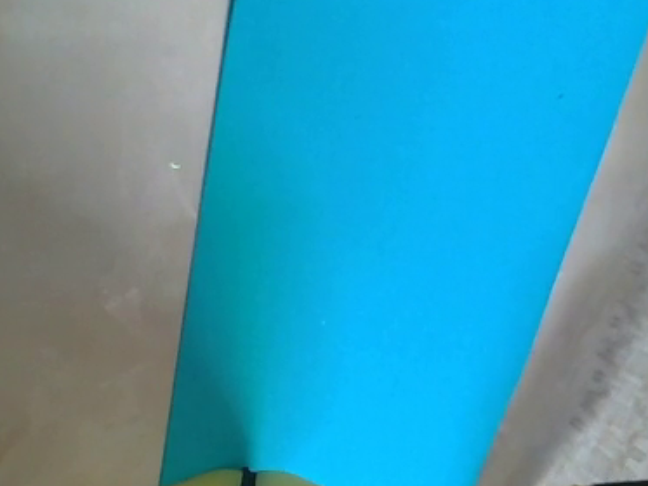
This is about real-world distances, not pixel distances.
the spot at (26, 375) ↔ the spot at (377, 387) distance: 7 cm
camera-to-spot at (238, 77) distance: 7 cm
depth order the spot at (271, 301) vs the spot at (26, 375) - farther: the spot at (271, 301)
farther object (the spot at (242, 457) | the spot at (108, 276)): the spot at (242, 457)
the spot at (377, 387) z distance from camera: 11 cm
